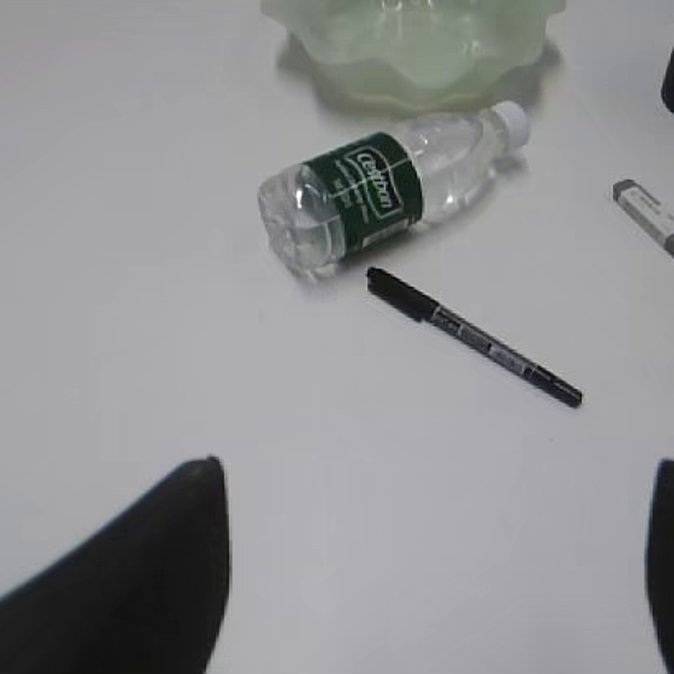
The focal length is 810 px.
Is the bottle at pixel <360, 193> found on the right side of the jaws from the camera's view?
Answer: no
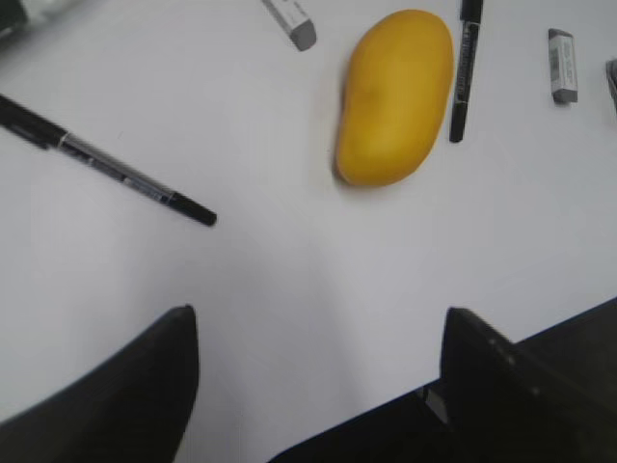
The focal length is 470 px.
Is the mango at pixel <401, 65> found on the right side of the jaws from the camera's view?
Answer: yes
